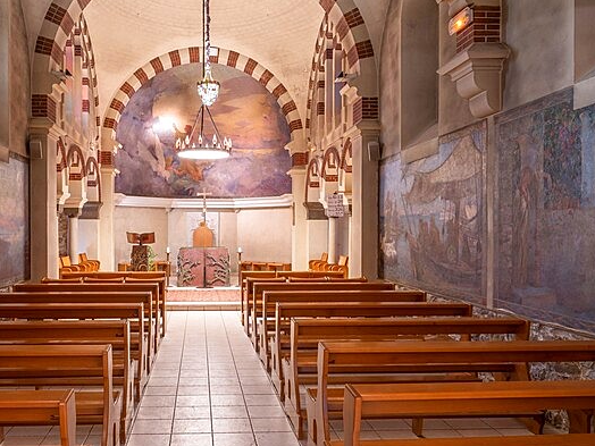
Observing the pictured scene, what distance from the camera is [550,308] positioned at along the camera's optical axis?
208 inches

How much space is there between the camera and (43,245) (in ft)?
30.0

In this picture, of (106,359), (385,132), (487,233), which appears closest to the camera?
(106,359)

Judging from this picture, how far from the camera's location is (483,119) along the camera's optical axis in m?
6.54

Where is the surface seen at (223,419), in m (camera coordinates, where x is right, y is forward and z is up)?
(-0.65, 4.95, -1.68)

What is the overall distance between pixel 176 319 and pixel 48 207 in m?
2.97

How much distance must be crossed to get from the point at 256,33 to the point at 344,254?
6192 mm

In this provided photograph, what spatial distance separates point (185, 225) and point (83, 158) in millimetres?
7017

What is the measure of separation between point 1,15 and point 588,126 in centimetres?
743

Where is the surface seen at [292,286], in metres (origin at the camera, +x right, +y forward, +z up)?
(-0.09, 7.63, -0.82)

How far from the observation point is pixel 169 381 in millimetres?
6093

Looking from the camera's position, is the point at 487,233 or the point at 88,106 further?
the point at 88,106

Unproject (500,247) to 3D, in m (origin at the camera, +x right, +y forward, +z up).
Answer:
(1.96, 6.09, -0.25)

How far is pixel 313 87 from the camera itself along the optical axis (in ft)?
52.0

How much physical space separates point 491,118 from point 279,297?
299 cm

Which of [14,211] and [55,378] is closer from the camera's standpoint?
[55,378]

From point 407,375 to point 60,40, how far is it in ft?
25.3

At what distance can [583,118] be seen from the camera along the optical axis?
4956 mm

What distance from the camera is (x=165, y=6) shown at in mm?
14340

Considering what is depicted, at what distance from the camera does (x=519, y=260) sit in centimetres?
577

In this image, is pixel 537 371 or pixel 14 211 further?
pixel 14 211

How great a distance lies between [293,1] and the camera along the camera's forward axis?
14019 mm

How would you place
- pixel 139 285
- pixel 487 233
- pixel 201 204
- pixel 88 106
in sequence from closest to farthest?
pixel 487 233 → pixel 139 285 → pixel 88 106 → pixel 201 204
